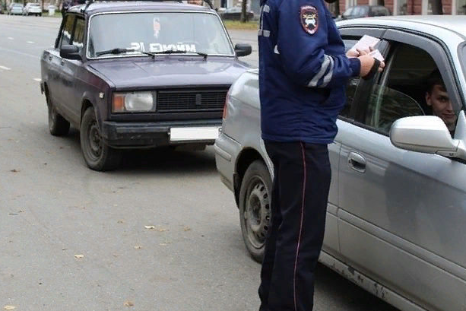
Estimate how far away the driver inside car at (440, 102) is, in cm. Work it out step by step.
Endpoints: (430, 75), (453, 134)
True size ≈ 31.0 cm
Apparent size = √((453 − 430)² + (134 − 75)²) = 63 px
Focal length ≈ 970 px
Distance from the camera = focal length × true size / apparent size = 970 × 31.0 / 63 = 477.3 cm
